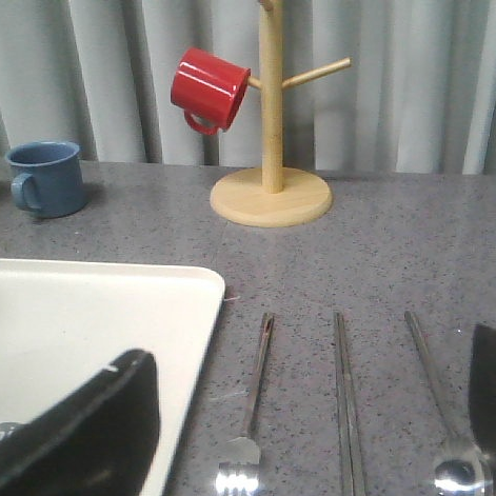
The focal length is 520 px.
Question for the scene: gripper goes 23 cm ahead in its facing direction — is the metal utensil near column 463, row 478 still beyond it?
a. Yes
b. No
b

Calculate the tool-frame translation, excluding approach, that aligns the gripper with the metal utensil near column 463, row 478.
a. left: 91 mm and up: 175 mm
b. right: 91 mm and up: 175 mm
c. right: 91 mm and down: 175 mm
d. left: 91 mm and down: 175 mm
c

